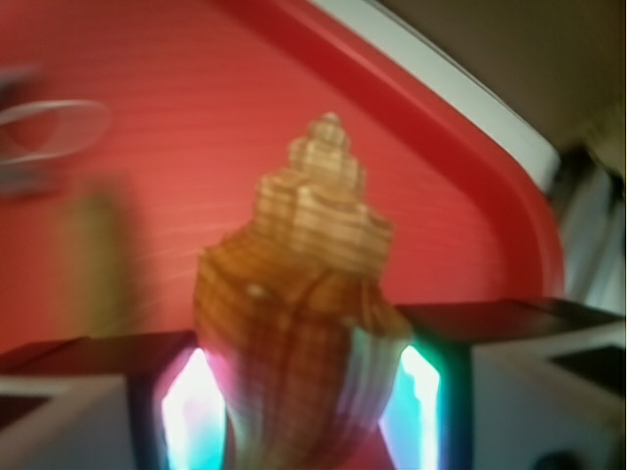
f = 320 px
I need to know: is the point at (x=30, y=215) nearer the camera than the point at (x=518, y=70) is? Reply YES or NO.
YES

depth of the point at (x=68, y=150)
~11.4cm

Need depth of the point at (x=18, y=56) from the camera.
~11.7cm

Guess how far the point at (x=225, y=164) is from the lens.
~12.1cm

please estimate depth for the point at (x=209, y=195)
~11.8cm

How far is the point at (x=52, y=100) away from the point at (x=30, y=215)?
~4.6cm

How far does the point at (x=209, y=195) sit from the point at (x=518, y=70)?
~14.7cm

